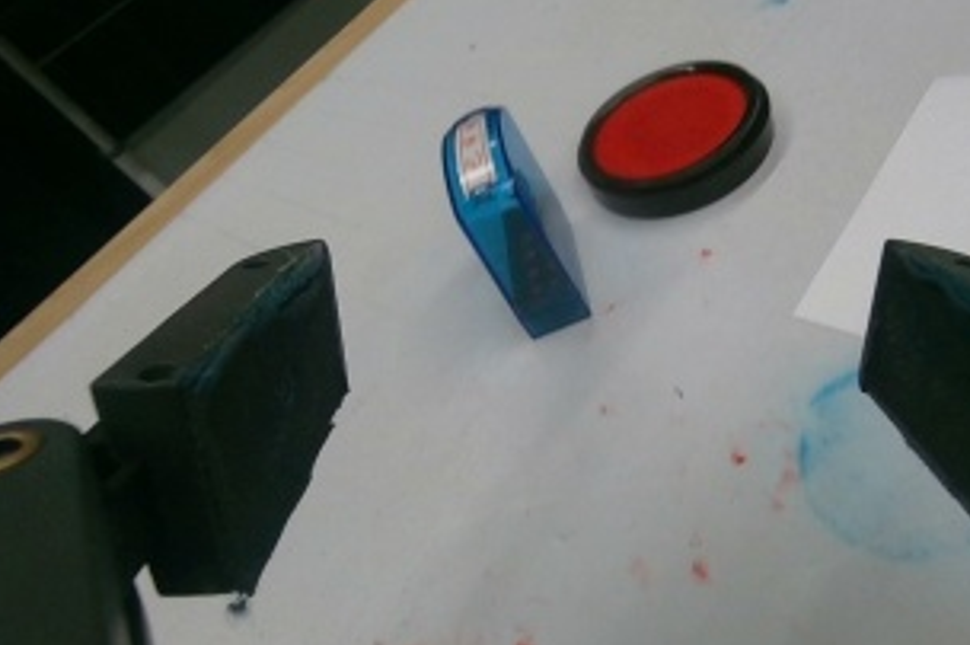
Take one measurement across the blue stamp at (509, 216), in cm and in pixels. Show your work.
True size ≈ 6.9 cm
Edge pixels: (459, 122), (567, 325)
Size in the image = sqrt((567 - 459)^2 + (325 - 122)^2) = 230 px
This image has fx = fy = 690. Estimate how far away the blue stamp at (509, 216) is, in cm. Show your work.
Depth = focal length * true size / size in the image = 690 * 6.9 / 230 = 20.7 cm
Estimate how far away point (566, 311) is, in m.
0.216
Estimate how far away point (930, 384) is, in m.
0.092
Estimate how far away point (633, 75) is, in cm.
29.5
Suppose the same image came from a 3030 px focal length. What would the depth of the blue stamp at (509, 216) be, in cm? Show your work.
Depth = focal length * true size / size in the image = 3030 * 6.9 / 230 = 90.9 cm
